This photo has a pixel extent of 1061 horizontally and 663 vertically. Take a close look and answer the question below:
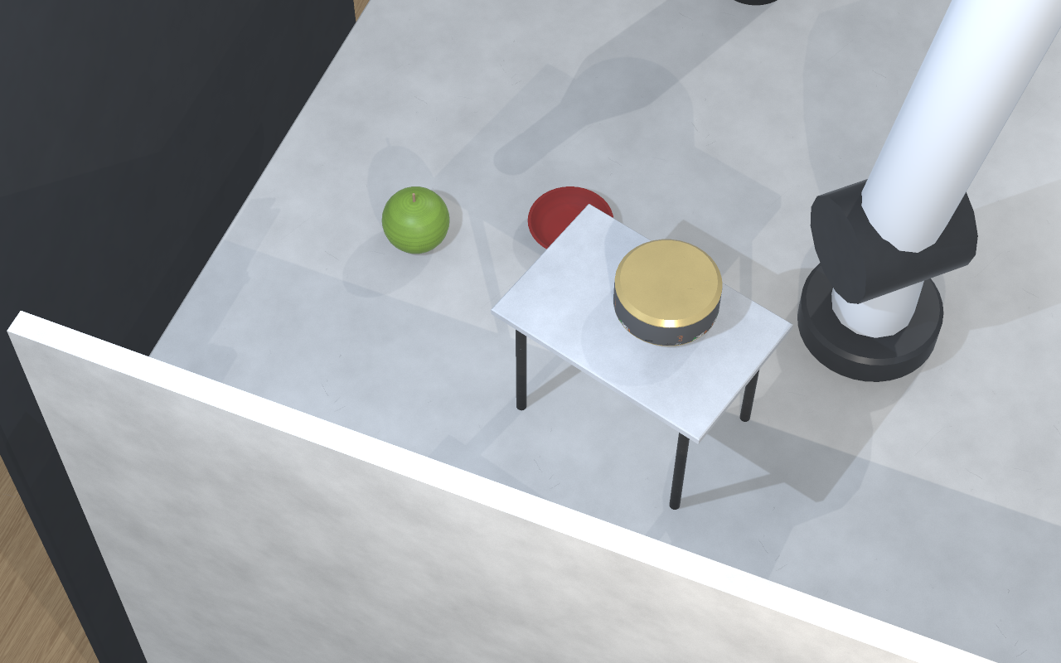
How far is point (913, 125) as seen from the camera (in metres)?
1.359

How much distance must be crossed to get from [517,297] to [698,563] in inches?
11.99

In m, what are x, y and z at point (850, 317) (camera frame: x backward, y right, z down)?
(-1.601, 0.276, -0.012)

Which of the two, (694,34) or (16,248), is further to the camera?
(694,34)

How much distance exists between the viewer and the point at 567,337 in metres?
1.474

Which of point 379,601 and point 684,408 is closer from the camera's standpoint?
point 684,408

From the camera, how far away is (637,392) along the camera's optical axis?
1446mm

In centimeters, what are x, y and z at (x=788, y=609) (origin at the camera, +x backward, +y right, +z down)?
(-127.4, 17.7, 19.1)

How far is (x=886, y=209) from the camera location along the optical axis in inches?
57.33

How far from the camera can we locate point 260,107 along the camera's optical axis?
7.086 ft

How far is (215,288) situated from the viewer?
5.509 ft

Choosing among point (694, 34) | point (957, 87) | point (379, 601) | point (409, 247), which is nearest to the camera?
point (957, 87)

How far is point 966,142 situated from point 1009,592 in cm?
39.8

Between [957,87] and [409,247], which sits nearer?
[957,87]

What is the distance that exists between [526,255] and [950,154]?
1.534 feet

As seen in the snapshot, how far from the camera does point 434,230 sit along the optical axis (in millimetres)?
1665

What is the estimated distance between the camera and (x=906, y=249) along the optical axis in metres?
1.494

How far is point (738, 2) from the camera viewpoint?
1.874m

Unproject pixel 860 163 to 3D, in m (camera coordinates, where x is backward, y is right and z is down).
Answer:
(-1.760, 0.313, -0.159)

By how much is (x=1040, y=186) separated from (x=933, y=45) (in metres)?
0.489

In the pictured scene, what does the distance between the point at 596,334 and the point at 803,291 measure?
0.253 m

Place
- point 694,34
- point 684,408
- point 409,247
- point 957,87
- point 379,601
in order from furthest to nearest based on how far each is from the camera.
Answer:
point 694,34
point 409,247
point 379,601
point 684,408
point 957,87

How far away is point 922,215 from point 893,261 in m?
0.066
